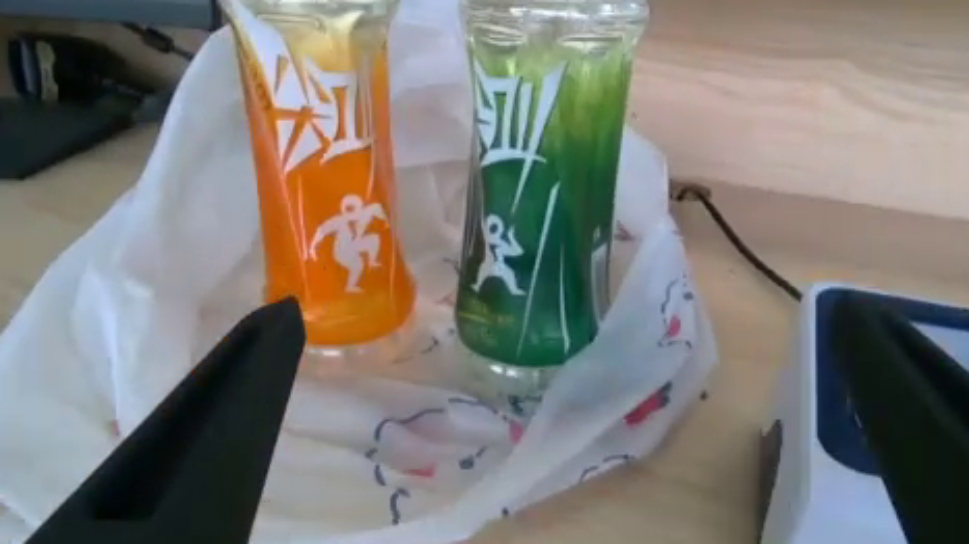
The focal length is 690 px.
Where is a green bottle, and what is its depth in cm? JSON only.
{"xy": [552, 36], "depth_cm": 24.2}
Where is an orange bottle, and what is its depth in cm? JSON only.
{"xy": [308, 19], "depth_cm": 24.4}
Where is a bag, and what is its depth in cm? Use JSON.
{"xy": [409, 461], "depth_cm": 25.6}
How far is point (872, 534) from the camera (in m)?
0.177
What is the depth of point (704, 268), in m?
0.428
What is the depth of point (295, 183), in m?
0.273
